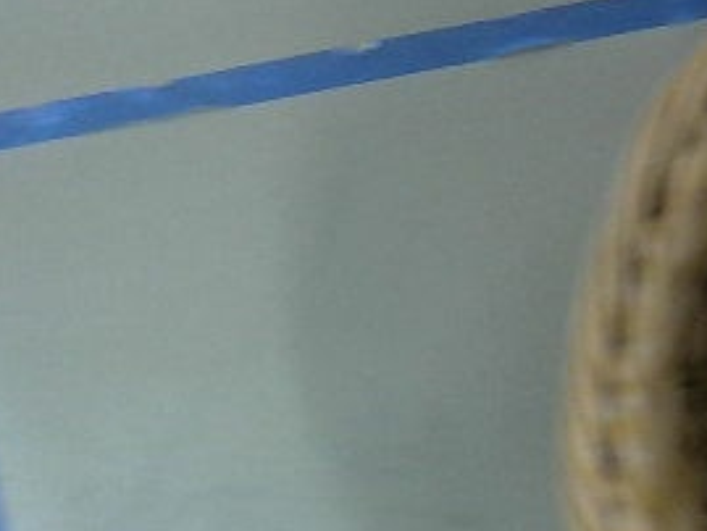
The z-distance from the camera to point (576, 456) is 260 mm.
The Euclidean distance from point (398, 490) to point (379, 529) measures 12 mm.
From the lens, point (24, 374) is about 330 mm away.
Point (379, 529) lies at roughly 323 mm from the camera.
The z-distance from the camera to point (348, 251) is 323 mm.
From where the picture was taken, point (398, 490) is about 322 mm away.
